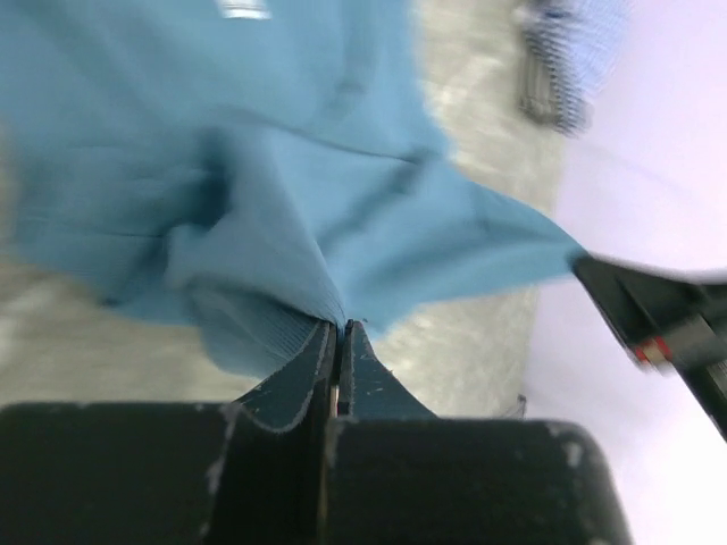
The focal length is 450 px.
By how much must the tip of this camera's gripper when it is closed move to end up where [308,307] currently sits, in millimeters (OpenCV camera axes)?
(-12, -7, 1)

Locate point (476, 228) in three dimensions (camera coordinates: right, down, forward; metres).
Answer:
(0.094, -0.038, 0.365)

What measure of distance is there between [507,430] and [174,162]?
0.22m

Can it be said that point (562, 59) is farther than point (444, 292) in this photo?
Yes

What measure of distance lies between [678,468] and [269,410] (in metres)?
0.79

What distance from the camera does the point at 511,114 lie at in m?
0.52

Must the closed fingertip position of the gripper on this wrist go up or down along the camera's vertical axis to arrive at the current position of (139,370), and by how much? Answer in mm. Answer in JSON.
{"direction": "down", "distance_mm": 31}

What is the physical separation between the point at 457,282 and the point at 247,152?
0.610ft

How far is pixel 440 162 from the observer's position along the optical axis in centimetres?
37.0

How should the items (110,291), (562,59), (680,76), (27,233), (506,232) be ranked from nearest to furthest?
(27,233) < (110,291) < (506,232) < (562,59) < (680,76)

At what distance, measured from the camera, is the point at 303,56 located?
0.877 ft

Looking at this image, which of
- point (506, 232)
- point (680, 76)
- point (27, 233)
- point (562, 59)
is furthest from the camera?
point (680, 76)

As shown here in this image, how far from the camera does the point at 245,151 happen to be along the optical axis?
234 millimetres

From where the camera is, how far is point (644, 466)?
2.223 ft

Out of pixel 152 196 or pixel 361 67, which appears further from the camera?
pixel 361 67

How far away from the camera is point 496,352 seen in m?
0.64

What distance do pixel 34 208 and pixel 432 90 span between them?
309mm

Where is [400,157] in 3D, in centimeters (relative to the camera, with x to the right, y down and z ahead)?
(3.0, -9.2, 34.8)

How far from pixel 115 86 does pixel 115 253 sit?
7.4 centimetres

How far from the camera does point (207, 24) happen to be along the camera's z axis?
0.715 ft

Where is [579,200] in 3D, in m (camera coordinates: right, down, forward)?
(0.346, -0.119, 0.701)

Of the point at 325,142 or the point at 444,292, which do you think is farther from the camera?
the point at 444,292

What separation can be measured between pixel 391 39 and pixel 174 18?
0.564ft

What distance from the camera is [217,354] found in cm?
24.9

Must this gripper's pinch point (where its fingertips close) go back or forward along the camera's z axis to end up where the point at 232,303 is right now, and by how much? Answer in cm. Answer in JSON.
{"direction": "forward", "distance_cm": 4.1}

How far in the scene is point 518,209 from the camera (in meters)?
0.37

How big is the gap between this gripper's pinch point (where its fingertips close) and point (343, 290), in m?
0.16
